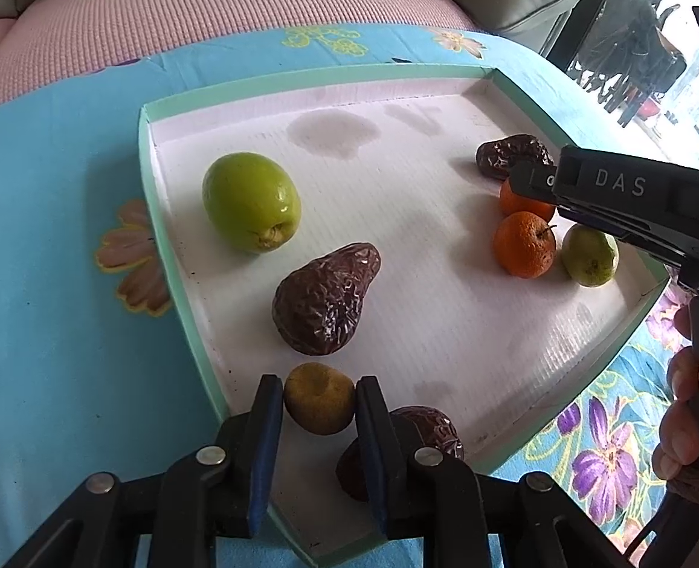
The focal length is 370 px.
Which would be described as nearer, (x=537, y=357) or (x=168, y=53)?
(x=537, y=357)

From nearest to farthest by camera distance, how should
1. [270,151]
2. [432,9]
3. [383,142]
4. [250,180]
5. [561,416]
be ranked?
1. [250,180]
2. [561,416]
3. [270,151]
4. [383,142]
5. [432,9]

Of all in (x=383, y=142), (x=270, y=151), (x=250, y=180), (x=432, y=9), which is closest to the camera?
(x=250, y=180)

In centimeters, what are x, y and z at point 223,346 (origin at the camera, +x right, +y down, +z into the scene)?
(-5.1, 2.6, 14.3)

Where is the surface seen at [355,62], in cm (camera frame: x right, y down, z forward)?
(0.9, -18.7, 27.4)

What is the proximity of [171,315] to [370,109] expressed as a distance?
0.19m

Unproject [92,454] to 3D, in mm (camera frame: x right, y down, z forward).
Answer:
(-100, 68, 109)

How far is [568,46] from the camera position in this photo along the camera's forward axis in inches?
30.24

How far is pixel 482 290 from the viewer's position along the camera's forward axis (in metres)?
0.18

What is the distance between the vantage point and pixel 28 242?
14.4 cm

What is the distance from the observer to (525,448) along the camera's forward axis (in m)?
0.15

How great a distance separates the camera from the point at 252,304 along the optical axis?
0.15m

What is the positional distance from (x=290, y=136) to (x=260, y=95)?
33 millimetres

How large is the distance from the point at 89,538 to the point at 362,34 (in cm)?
40.1

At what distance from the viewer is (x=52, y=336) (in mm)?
127

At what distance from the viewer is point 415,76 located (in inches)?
9.72

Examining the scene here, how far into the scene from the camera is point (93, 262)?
149mm

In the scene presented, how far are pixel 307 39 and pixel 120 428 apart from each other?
32.9cm

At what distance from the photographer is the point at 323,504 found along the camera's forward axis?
4.82 inches

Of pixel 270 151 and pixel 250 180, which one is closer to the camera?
pixel 250 180

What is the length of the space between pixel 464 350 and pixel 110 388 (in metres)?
0.16

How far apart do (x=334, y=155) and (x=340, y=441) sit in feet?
0.51

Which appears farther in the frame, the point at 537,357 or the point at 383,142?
the point at 383,142
